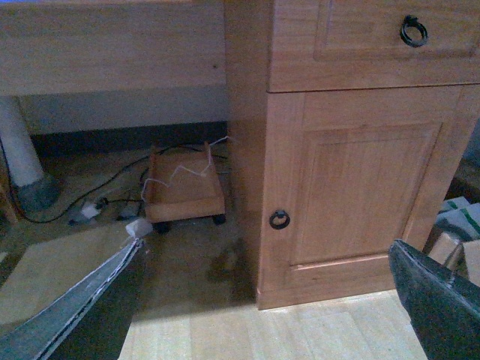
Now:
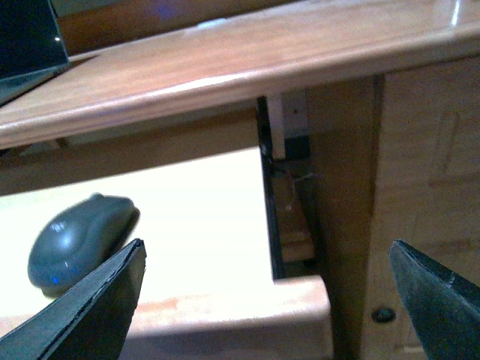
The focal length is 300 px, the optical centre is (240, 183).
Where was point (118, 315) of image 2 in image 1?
on the gripper
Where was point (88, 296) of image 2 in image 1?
on the gripper
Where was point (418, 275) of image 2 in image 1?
on the gripper
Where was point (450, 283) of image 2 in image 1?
on the gripper
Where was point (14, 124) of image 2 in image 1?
out of view
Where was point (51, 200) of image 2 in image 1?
out of view
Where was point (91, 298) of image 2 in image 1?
on the gripper
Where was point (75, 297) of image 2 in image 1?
on the gripper
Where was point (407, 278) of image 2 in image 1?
on the gripper
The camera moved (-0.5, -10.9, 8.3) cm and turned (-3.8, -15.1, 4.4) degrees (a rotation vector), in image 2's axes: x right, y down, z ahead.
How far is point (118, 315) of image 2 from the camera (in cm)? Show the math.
In image 1: it moves with the camera, so can't triangulate
Depth ≈ 8.4 cm
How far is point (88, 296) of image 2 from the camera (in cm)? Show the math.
In image 1: it moves with the camera, so can't triangulate
Depth ≈ 7.2 cm
